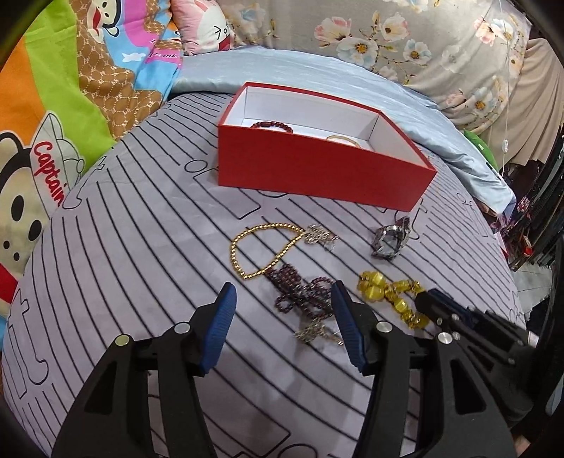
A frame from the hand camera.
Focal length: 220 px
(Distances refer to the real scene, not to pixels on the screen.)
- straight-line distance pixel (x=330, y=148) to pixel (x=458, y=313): 17.2 centimeters
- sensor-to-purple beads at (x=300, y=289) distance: 15.0 centimeters
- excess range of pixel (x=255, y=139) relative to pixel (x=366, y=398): 6.2 centimeters
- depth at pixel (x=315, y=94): 28.9 centimeters
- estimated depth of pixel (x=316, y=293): 15.0 centimeters
